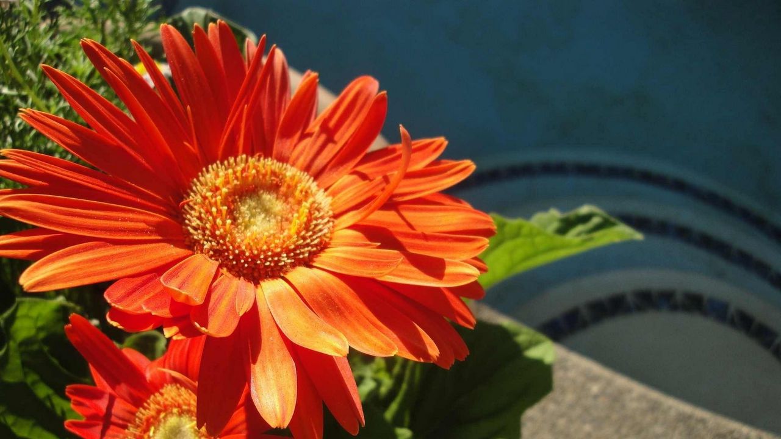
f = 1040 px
### Is the flower center disc at column 257, row 216's width under 6.8 centimeters? True or false?
True

### Checking: how far is the flower center disc at column 257, row 216 from my camera right now? Reply in plain English.
Maybe 22.5 centimeters.

### Determine the length of the orange petal at column 97, row 263. Reply in plain English.
It measures roughly 2.9 centimeters.

### the orange petal at column 97, row 263 vs the broad green leaf at column 548, row 239, which is further away
Reply in plain English.
The broad green leaf is farther.

